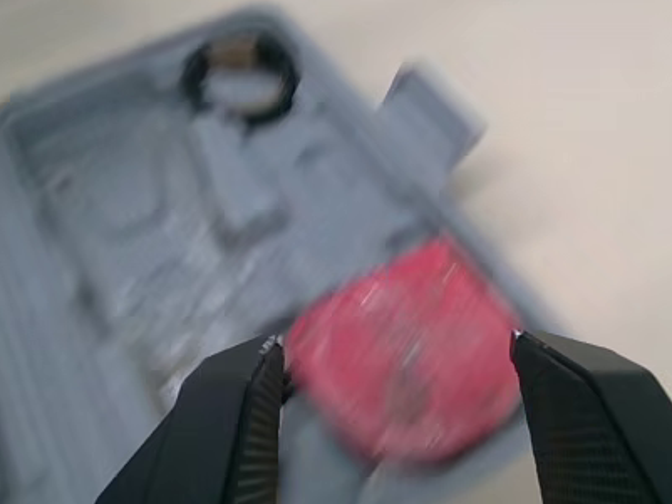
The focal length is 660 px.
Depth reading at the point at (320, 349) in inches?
7.1 inches.

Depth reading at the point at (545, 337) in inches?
3.8 inches.

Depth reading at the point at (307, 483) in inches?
6.7 inches.

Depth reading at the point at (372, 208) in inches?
8.6 inches.

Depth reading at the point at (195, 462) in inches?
2.6 inches.

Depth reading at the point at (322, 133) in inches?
9.5 inches.

